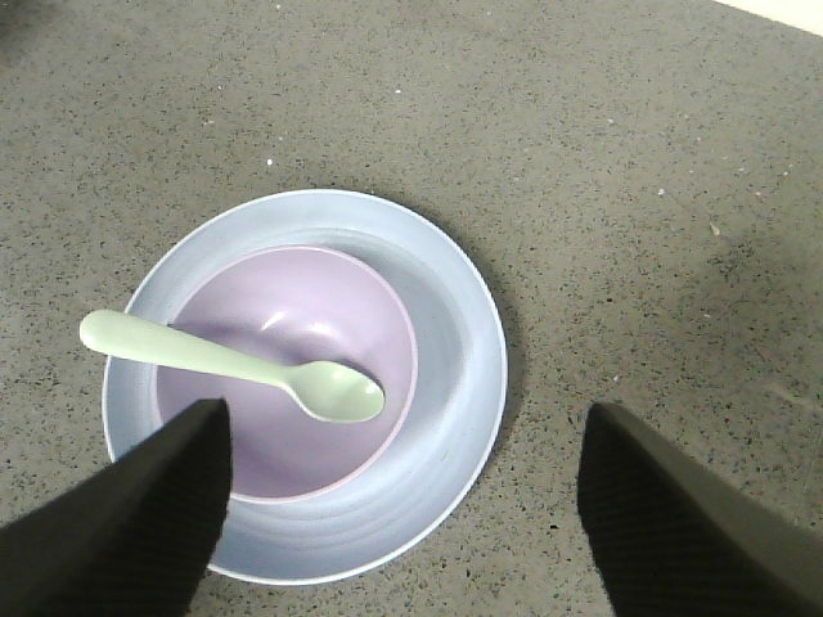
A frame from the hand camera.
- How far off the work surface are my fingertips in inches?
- 9.5 inches.
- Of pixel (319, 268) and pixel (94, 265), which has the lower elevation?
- Pixel (94, 265).
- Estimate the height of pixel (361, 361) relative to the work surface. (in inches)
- 0.6 inches.
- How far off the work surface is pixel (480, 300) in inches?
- 1.1 inches.
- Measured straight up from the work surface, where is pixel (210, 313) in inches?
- 1.8 inches.
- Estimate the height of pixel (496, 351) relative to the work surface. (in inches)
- 1.1 inches.
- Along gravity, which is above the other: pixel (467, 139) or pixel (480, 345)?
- Pixel (480, 345).
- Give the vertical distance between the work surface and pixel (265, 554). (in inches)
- 0.6 inches.
